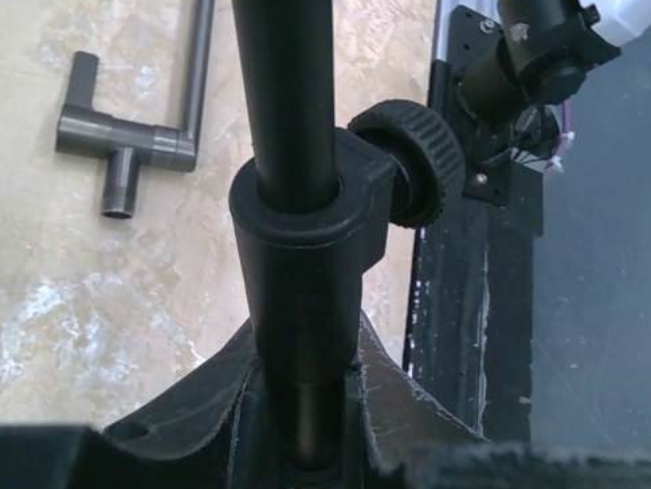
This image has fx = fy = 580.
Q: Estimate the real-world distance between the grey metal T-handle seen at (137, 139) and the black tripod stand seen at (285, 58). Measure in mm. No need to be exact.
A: 325
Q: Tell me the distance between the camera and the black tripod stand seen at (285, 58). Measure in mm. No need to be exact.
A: 59
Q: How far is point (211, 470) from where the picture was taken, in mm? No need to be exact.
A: 62
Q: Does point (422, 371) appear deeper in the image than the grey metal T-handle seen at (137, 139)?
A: yes
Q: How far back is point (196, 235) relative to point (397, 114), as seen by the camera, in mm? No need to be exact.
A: 294
